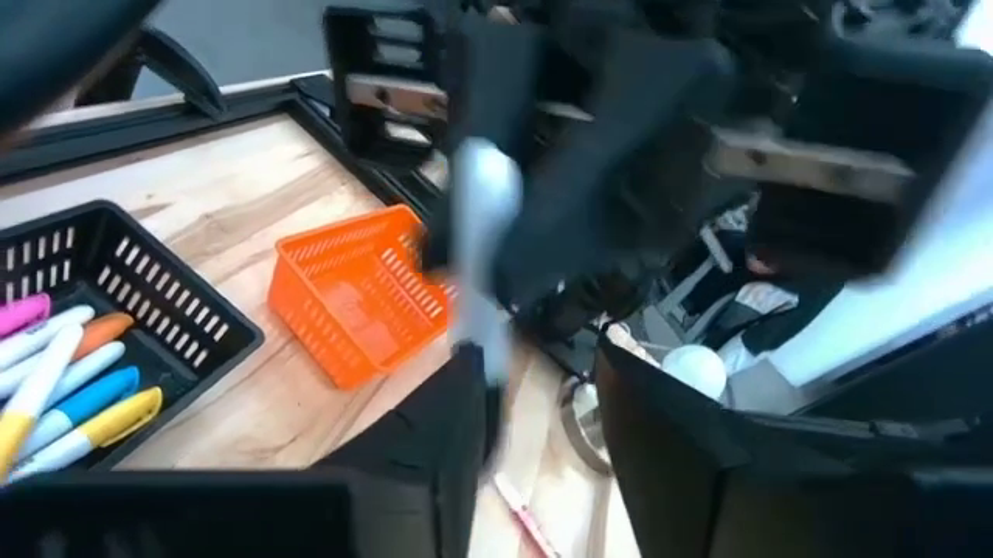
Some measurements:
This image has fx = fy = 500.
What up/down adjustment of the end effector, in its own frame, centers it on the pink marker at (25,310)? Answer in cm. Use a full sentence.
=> The gripper's vertical error to the pink marker at (25,310), expressed in its own frame, is 4.0 cm down.
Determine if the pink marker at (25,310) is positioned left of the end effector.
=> yes
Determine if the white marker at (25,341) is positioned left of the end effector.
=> yes
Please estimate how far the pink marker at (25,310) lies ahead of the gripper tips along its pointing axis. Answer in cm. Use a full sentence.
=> In the gripper's forward direction, the gap from the tips to the pink marker at (25,310) measures 12.7 cm.
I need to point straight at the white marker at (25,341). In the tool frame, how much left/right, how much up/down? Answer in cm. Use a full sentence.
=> The in-plane displacement from the gripper axis to the white marker at (25,341) amounts to 23.6 cm left and 5.1 cm down.
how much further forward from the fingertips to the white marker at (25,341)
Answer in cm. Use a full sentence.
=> The axial distance from the jaws to the white marker at (25,341) is 11.6 cm.
